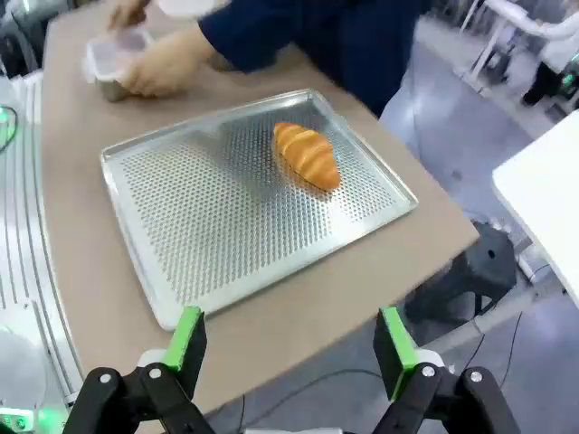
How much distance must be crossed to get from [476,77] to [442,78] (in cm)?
60.6

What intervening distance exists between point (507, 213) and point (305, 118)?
1909mm

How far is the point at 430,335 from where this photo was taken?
4.153 feet

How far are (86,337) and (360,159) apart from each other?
1.569 ft

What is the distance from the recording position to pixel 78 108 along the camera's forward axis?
1.655ft

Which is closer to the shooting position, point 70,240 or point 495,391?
point 495,391

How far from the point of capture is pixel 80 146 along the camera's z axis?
0.455m

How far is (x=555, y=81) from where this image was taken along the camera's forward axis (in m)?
2.288

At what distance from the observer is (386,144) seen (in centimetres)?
56.5

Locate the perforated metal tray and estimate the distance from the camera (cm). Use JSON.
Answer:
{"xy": [209, 218], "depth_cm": 42.3}

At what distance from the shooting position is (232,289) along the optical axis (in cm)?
37.4

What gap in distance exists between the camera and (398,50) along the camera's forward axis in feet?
1.930

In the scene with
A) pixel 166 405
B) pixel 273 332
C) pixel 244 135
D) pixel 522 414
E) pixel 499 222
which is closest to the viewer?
pixel 166 405

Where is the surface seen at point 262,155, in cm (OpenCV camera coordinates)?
(-4.3, -10.4, 49.7)

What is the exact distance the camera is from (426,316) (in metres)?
1.304

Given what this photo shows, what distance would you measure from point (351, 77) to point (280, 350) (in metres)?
0.541

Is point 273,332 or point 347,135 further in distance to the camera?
point 347,135

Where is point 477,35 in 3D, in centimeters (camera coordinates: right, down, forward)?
(293.1, -295.0, 393.5)
